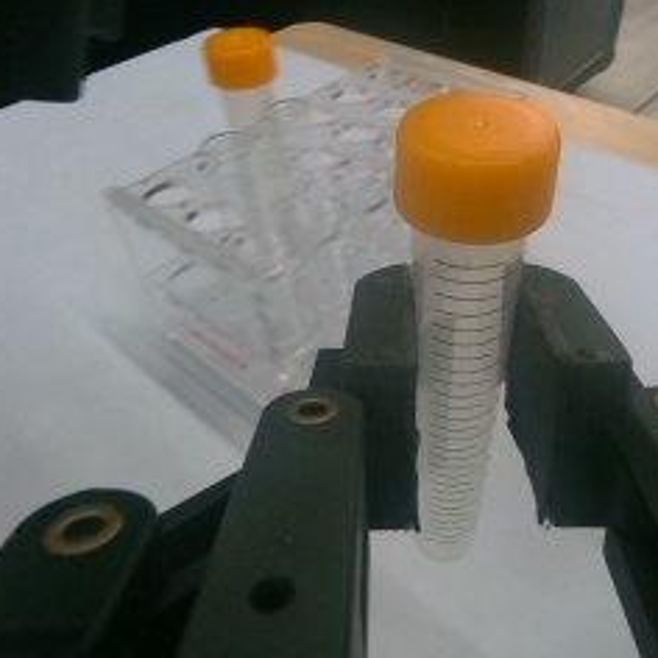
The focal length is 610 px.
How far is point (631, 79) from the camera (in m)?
2.025
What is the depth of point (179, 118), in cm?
40.1
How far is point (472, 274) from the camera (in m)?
0.079
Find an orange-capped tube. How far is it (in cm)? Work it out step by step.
Position in the image: (238, 48)
Edge pixels: (239, 29), (239, 126)
Size in pixels = 126 − 29 = 97 px
Physical size ≈ 2.8 cm
Depth = focal length × physical size ÷ size in pixels = 610 × 2.8 ÷ 97 = 17.6 cm
